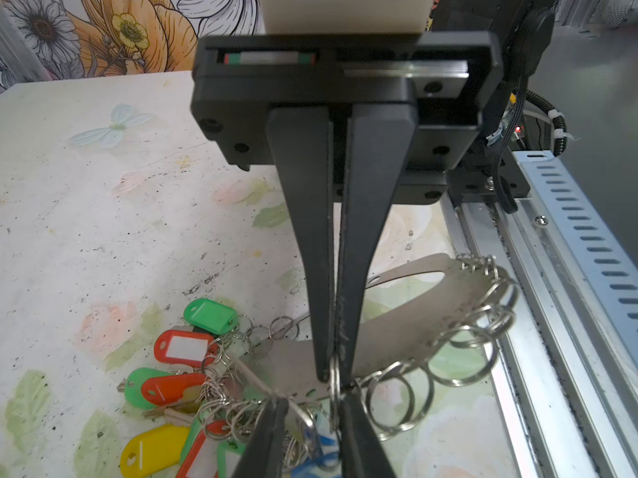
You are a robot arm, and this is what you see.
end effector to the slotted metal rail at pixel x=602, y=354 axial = 0.086m
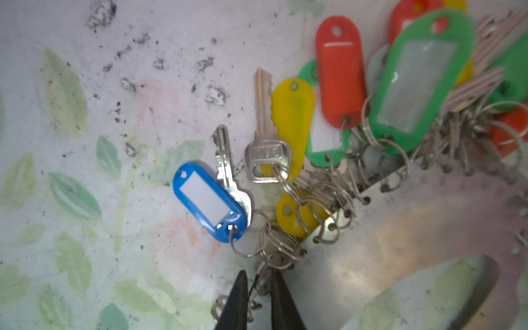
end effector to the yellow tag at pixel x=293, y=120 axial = 0.033m
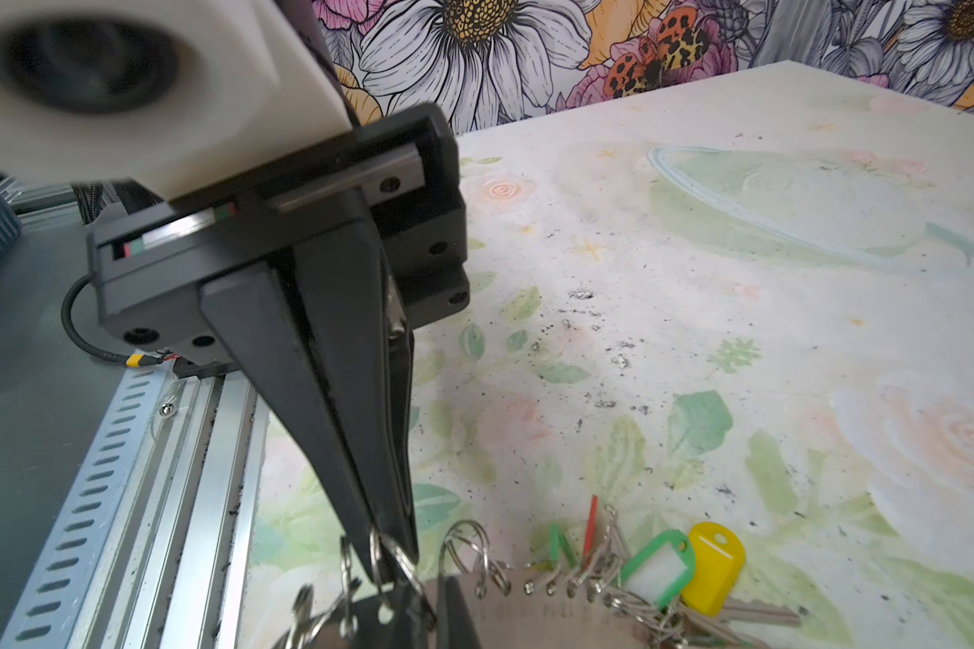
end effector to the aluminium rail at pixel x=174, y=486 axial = 0.142m
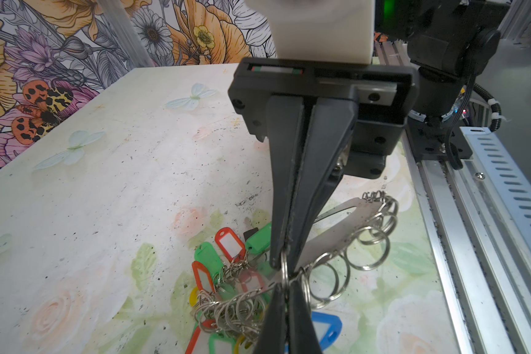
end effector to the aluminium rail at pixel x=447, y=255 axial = 0.095m
